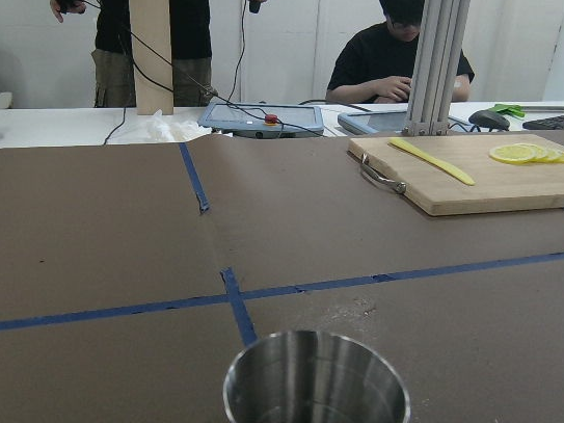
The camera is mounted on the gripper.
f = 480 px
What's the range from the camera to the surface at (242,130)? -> 108.9 cm
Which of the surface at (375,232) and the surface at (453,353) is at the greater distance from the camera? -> the surface at (375,232)
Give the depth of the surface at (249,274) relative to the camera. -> 39.3 cm
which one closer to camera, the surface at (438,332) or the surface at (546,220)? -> the surface at (438,332)
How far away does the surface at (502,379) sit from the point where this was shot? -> 29.7 cm
